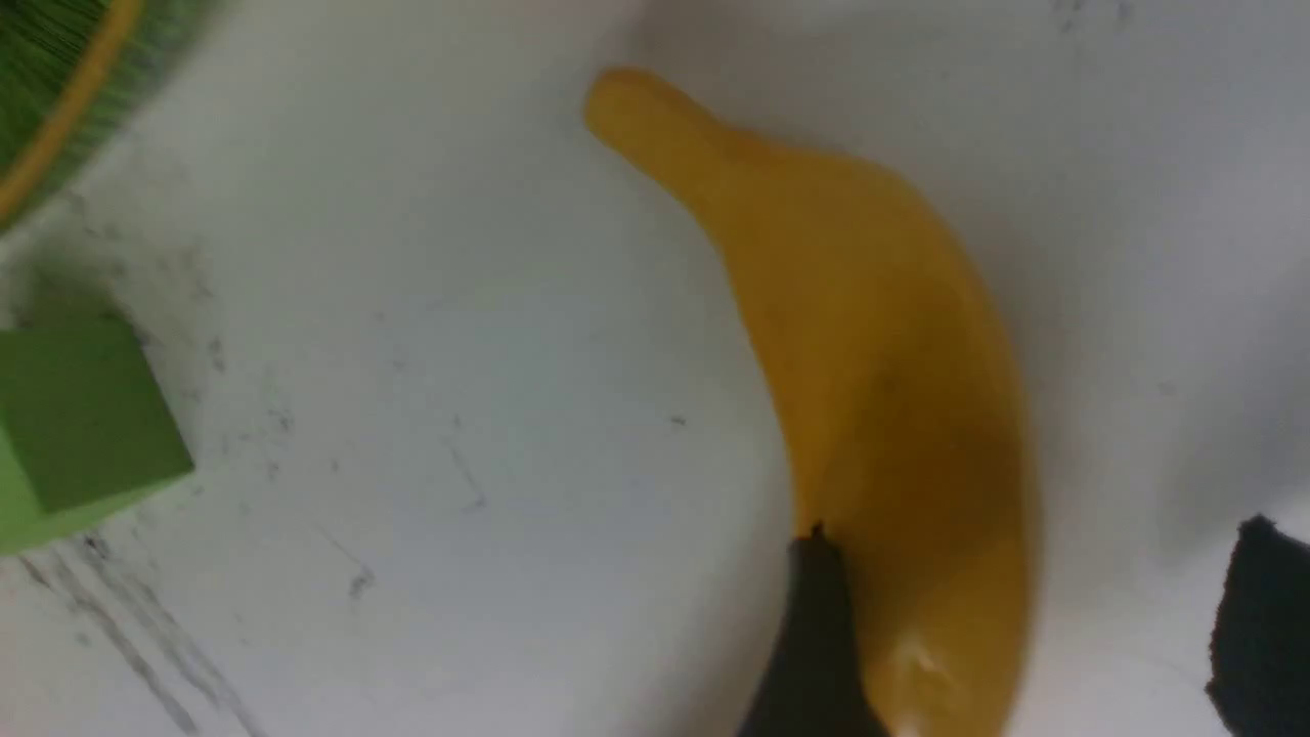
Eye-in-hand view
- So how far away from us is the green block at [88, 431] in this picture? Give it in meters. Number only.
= 0.173
